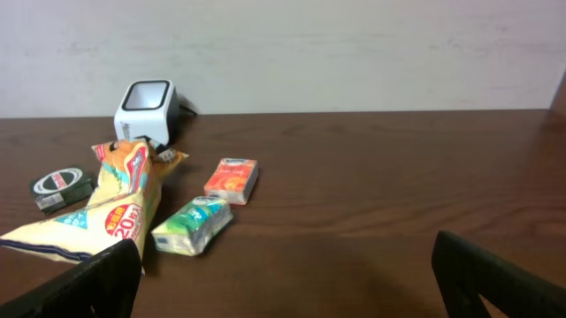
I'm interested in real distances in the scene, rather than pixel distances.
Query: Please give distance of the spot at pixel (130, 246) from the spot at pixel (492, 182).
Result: 46.2 cm
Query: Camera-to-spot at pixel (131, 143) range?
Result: 35.5 cm
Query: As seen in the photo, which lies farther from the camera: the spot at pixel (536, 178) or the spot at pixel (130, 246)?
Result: the spot at pixel (536, 178)
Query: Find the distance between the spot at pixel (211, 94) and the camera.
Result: 60.0 cm
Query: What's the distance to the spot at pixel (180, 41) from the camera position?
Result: 54.8 cm
